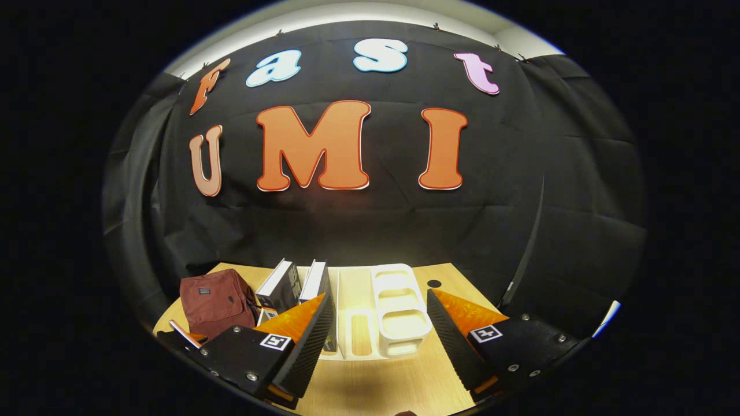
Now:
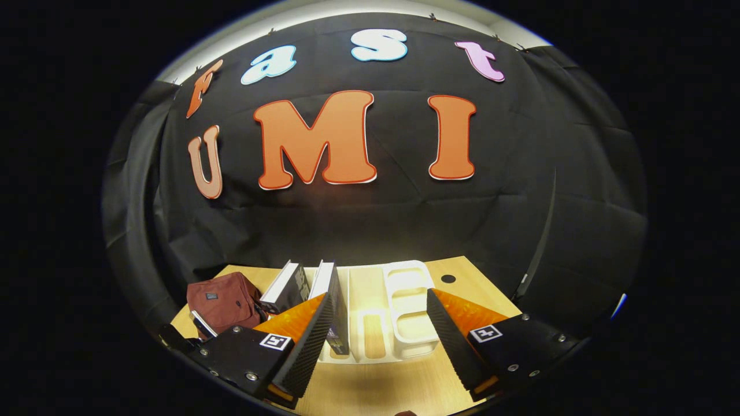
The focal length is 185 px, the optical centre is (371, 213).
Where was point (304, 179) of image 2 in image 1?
[301, 183]
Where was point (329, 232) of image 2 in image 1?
[321, 235]
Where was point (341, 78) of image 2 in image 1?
[341, 88]
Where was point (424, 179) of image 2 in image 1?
[414, 188]
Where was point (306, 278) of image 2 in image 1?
[298, 276]
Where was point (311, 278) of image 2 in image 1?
[303, 277]
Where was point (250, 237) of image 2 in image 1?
[244, 236]
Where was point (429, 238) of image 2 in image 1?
[417, 244]
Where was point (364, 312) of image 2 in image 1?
[352, 311]
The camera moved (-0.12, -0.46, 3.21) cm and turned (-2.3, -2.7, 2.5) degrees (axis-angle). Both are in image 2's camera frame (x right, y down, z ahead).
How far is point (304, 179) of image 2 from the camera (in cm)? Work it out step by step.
Match in image 1: (301, 183)
Lens distortion: small
Corrected for the turn = (301, 183) rotated by (2.3, 2.7, -2.5) degrees = (309, 179)
Disparity in x = 309 - 304 = 5 px, too small to triangulate
Depth by eye ~ 51.4 cm
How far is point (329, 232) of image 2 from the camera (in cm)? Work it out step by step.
Match in image 1: (321, 235)
Lens distortion: small
Corrected for the turn = (321, 235) rotated by (2.3, 2.7, -2.5) degrees = (331, 229)
Disparity in y = 229 - 232 = -3 px, too small to triangulate
Depth by eye ~ 61.0 cm
